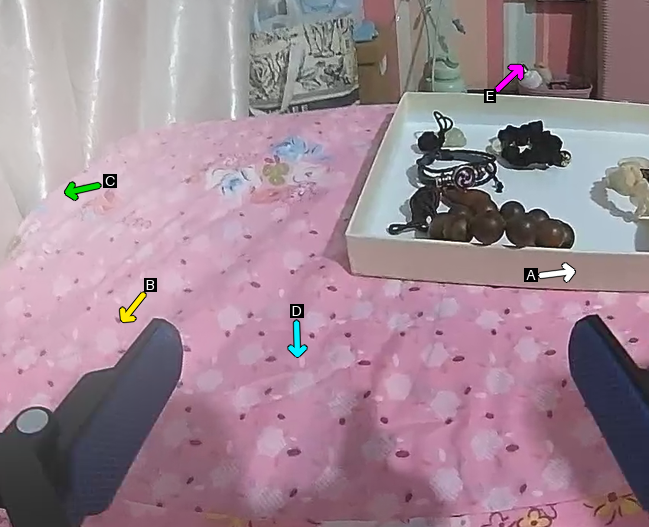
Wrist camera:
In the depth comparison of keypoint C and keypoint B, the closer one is keypoint B.
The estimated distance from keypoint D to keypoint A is 17 cm.
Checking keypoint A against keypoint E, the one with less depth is keypoint A.
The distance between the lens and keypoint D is 26 cm.
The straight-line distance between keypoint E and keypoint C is 105 cm.
